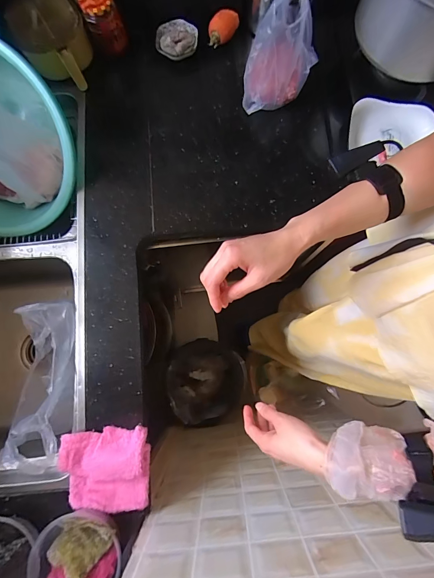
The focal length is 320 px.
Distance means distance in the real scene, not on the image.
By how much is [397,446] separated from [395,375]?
0.628 ft

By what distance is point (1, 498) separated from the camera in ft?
1.88

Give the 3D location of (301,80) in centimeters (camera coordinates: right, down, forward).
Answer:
(16.8, -41.6, 60.8)

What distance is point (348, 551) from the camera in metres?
0.43

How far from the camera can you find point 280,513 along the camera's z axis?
531 mm

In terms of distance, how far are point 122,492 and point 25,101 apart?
0.79m

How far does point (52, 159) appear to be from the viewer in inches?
26.25

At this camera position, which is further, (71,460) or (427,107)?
(427,107)

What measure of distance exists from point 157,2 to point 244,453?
3.348 ft

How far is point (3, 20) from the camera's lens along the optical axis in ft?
1.95

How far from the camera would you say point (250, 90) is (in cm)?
63.3

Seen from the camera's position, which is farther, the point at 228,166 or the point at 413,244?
the point at 228,166

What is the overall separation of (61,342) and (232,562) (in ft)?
1.47

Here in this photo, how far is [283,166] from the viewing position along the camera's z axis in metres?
0.65

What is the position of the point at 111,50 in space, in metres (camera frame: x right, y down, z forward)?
(-0.228, -0.519, 0.668)

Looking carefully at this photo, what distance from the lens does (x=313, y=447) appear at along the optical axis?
1.359 feet

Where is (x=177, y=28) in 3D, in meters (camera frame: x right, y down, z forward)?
(-0.085, -0.569, 0.665)

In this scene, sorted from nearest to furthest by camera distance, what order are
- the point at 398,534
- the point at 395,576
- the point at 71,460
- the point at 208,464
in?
the point at 395,576
the point at 398,534
the point at 71,460
the point at 208,464

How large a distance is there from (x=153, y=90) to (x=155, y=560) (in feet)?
2.87

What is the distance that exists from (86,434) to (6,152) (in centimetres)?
53.3

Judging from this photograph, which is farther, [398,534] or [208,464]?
[208,464]

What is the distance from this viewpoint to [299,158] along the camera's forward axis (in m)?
0.65

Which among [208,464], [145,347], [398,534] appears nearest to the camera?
[398,534]
